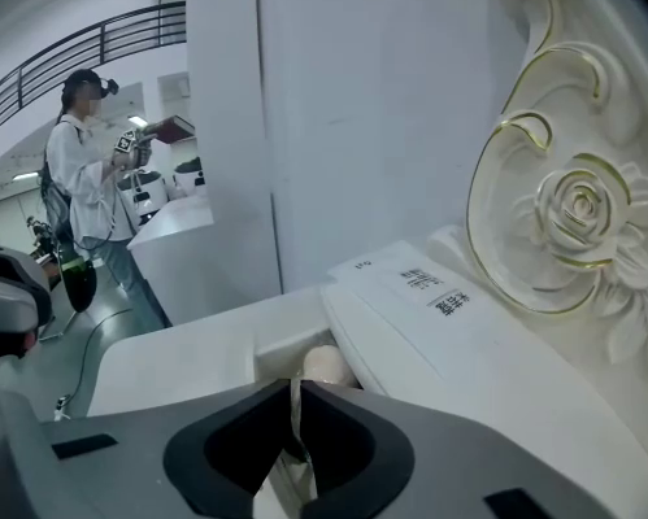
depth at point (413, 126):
7.7 inches.
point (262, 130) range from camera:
24.6 inches.
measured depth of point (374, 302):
5.7 inches.
